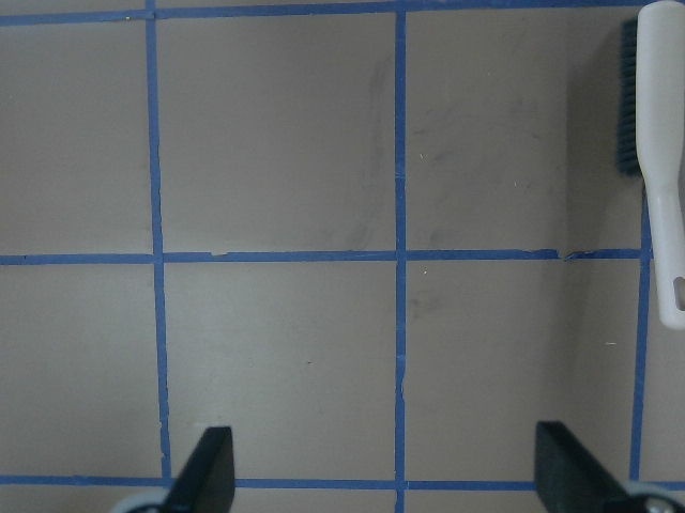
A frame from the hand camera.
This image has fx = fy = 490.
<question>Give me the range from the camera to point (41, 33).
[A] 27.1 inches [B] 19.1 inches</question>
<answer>[B]</answer>
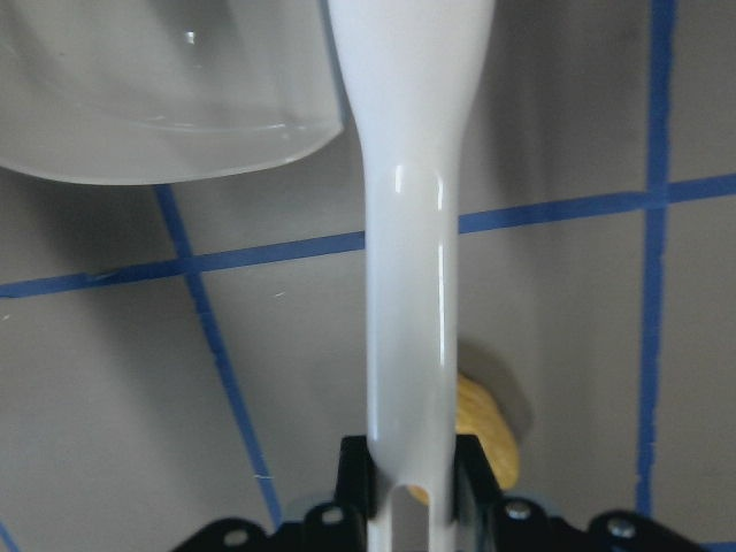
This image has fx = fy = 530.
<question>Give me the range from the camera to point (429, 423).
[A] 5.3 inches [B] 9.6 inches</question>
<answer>[A]</answer>
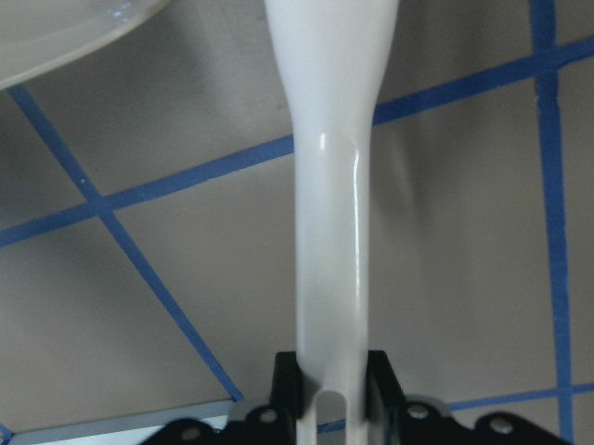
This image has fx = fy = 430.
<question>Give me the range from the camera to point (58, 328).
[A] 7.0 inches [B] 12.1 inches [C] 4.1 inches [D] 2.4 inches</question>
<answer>[B]</answer>
